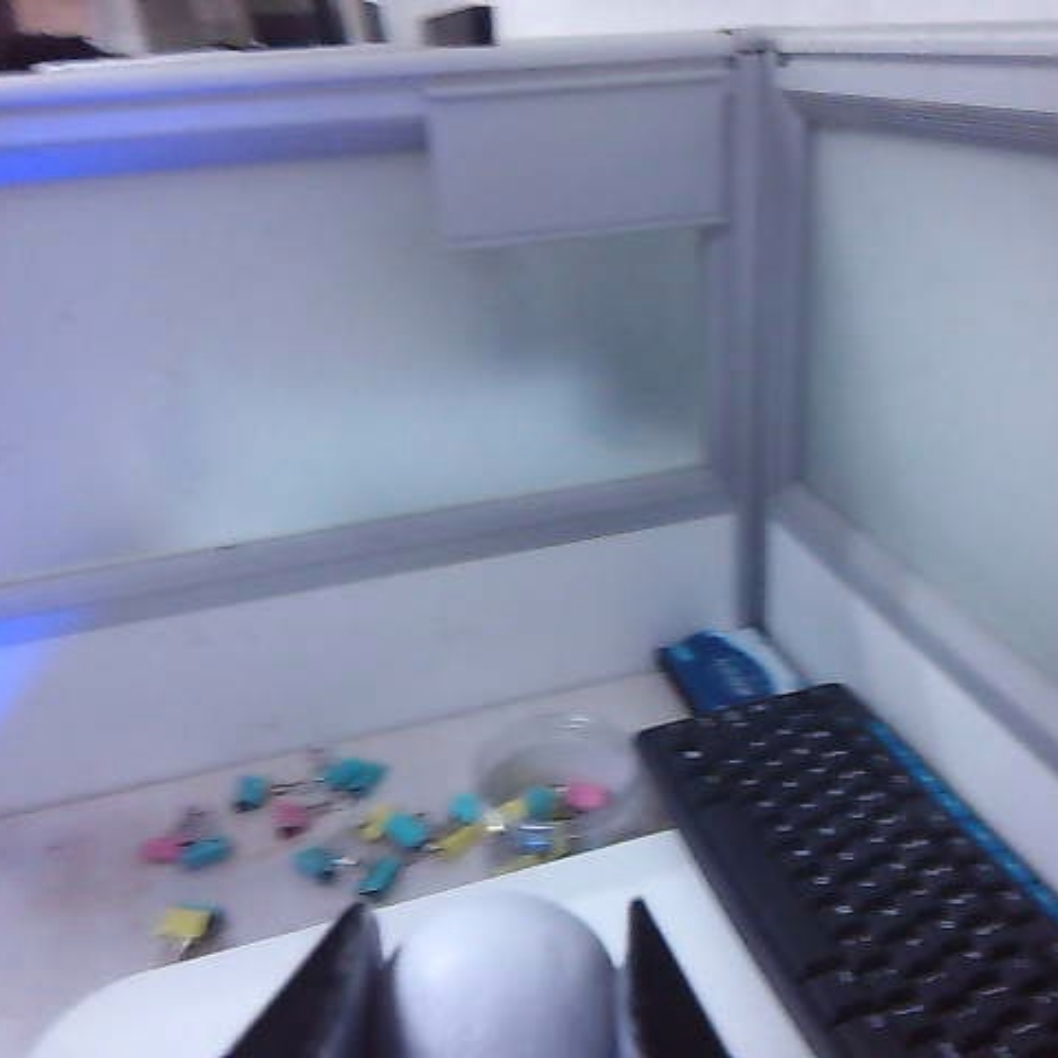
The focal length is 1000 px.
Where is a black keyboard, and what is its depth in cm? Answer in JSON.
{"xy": [876, 860], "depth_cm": 49.2}
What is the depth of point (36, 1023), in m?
0.522
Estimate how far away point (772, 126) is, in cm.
61.6
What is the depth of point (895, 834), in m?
0.506
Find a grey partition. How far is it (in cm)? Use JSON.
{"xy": [325, 375], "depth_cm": 62.6}
